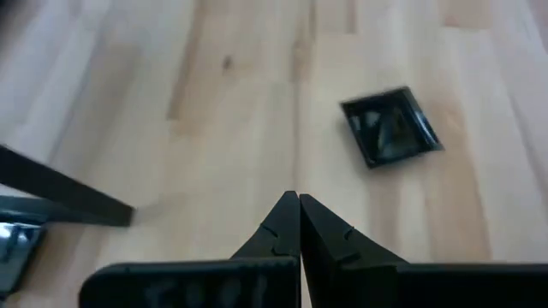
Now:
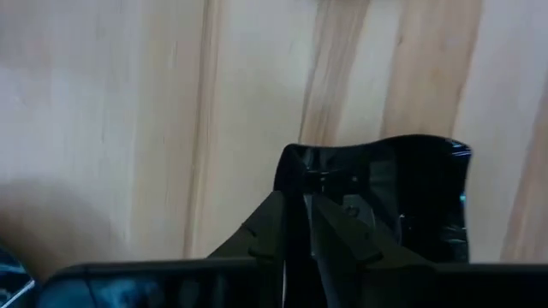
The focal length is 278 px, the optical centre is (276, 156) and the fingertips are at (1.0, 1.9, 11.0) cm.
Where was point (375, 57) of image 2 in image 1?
[413, 217]
